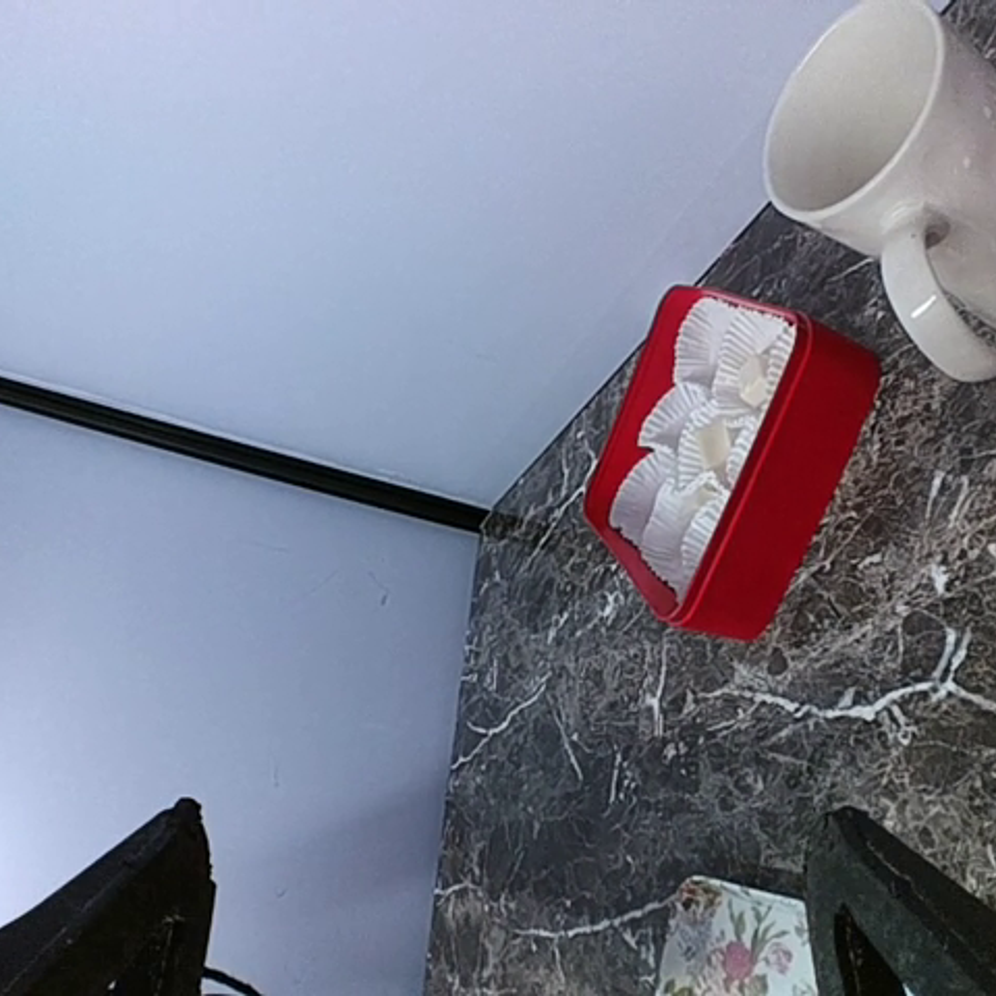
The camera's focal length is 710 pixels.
**If something struck the mug on its left as seen in the photo, would the mug move toward the edge or the middle of the frame?**
the edge

**Poking the mug so it moves toward the image's vertical centre line: right or left side?**
right

**Would turning the camera left reduce the error in centring the red box @ (822, 403)?**
no

